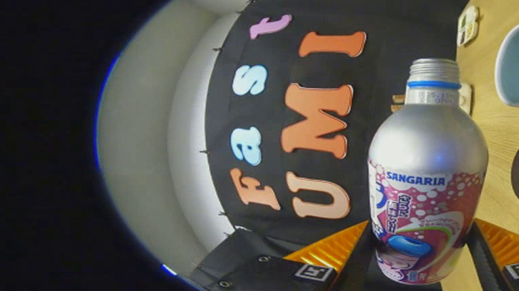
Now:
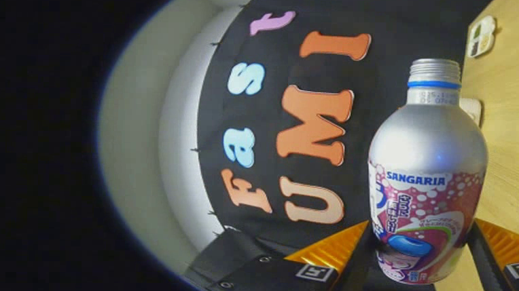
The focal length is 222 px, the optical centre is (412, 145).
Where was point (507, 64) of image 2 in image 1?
[490, 47]
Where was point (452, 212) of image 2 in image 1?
on the gripper
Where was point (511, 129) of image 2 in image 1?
[497, 106]
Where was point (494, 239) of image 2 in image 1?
on the gripper
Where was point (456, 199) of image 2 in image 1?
on the gripper
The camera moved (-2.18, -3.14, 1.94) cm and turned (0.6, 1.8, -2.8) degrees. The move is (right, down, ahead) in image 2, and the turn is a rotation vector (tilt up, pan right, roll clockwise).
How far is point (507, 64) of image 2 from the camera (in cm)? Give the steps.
In image 1: (490, 47)
Lens distortion: too large to triangulate
Estimated depth ≈ 32.6 cm
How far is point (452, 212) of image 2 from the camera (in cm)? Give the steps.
In image 1: it moves with the camera, so can't triangulate
Estimated depth ≈ 10.4 cm
